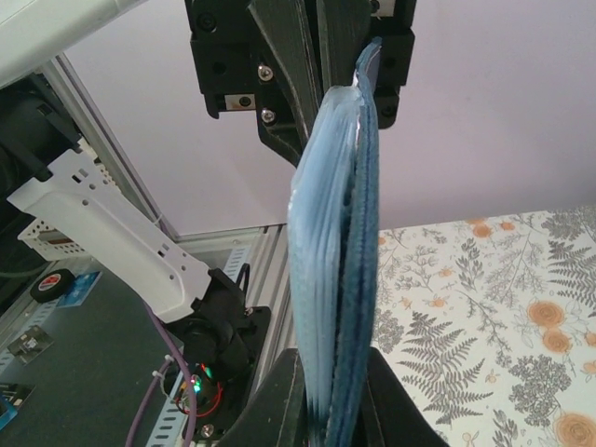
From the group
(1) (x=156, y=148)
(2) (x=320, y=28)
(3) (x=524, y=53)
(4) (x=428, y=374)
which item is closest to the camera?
(2) (x=320, y=28)

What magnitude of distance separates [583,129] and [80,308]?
89.6cm

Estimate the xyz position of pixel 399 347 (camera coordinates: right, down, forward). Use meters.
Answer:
(0.129, 0.158, 0.499)

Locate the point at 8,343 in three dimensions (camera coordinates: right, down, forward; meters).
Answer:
(-0.513, 0.213, 0.743)

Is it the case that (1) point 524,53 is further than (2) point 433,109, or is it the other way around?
(2) point 433,109

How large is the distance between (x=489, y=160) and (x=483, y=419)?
389 mm

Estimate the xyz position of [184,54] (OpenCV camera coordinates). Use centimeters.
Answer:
(-16.9, -25.4, 61.6)

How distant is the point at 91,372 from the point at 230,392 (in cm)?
25.5

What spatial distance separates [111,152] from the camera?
2.401 ft

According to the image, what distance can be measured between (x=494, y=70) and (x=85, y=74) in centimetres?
62.7

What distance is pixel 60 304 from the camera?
787 mm

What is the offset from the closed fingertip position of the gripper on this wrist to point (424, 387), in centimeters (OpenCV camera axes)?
(13.7, 15.5, 35.4)

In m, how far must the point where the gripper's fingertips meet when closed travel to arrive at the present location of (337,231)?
0.053

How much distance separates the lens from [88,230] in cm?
38.9

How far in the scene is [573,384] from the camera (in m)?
0.398

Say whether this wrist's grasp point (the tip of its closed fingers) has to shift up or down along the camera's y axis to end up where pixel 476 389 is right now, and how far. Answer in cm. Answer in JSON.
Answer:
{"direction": "down", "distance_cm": 15.0}

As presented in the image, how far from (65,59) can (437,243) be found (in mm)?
656

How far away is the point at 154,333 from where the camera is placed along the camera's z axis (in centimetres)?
64.9

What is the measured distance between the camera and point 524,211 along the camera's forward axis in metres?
0.657

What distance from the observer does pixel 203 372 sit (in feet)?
1.713

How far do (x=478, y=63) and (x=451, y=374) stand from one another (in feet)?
1.349

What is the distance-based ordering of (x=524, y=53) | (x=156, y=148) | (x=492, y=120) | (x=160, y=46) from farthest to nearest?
(x=156, y=148), (x=160, y=46), (x=492, y=120), (x=524, y=53)

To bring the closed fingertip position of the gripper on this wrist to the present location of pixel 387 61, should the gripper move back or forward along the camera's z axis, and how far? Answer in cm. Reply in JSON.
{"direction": "forward", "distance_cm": 8.9}

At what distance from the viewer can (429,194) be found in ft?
2.201

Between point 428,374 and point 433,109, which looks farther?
point 433,109

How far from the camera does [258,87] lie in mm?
173

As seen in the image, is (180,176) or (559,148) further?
(180,176)
